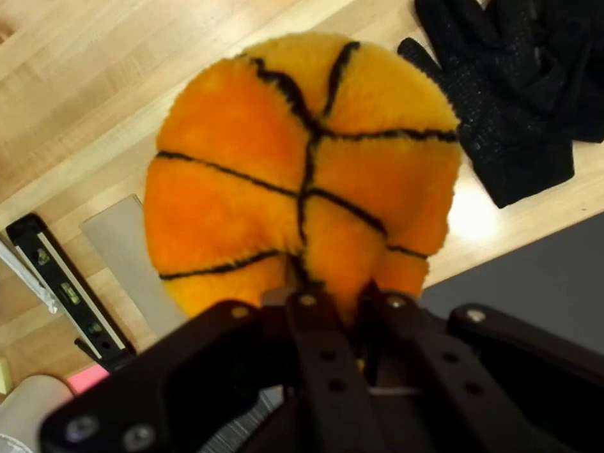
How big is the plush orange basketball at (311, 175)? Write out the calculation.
Physical size ≈ 9.9 cm
Edge pixels: (148, 171), (454, 180)
Apparent size = √((454 − 148)² + (180 − 171)²) = 306 px
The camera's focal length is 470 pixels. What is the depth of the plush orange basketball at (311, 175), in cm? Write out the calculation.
Distance = focal length × physical size / apparent size = 470 × 9.9 / 306 = 15.2 cm
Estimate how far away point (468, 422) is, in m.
0.076
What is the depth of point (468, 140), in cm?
44.6
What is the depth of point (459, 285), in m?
0.534
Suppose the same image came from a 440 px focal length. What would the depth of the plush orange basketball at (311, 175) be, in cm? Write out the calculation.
Distance = focal length × physical size / apparent size = 440 × 9.9 / 306 = 14.2 cm
